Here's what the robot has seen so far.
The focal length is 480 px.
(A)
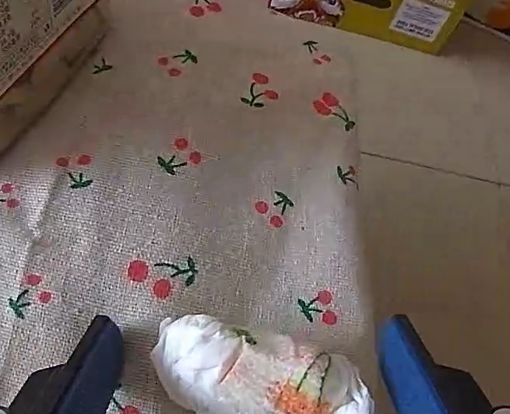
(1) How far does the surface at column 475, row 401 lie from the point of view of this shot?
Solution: 8.0 centimetres.
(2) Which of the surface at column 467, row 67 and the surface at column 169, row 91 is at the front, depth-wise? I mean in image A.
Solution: The surface at column 169, row 91.
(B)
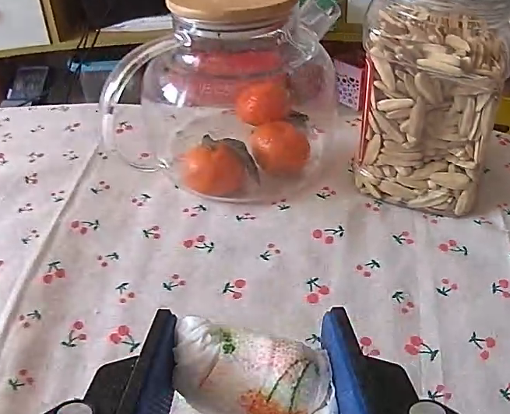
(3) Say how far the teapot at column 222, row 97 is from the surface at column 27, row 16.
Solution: 73.9 centimetres.
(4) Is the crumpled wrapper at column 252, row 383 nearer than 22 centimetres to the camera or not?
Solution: Yes.
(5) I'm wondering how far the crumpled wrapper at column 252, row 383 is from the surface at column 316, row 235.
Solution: 20.2 centimetres.
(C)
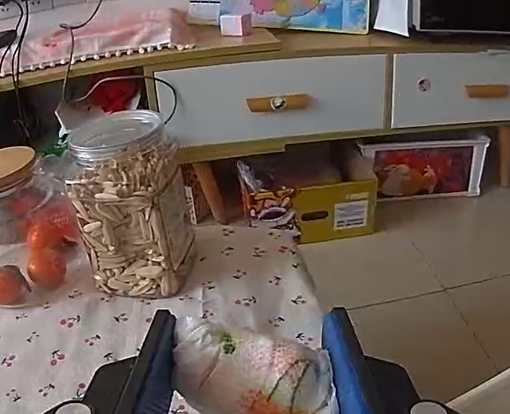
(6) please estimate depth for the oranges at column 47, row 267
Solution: 42.9 centimetres.
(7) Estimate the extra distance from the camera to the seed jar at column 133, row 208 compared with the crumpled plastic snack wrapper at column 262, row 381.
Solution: 29.0 centimetres.
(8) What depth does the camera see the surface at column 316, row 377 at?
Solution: 10.2 centimetres.
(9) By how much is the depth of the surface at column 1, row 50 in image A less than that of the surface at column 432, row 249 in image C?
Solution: 86.9 centimetres.
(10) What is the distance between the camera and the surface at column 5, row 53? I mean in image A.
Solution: 11.6 centimetres.
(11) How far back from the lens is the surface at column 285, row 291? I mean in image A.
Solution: 14.1 centimetres.
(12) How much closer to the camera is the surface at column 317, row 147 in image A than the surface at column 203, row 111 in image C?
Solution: 77.5 centimetres.
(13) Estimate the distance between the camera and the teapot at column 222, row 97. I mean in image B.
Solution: 28.5 centimetres.
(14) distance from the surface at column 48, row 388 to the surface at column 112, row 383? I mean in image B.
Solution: 17.2 centimetres.
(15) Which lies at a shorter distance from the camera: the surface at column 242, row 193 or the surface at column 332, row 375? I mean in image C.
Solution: The surface at column 332, row 375.
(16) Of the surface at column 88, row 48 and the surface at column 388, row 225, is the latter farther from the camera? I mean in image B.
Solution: No.
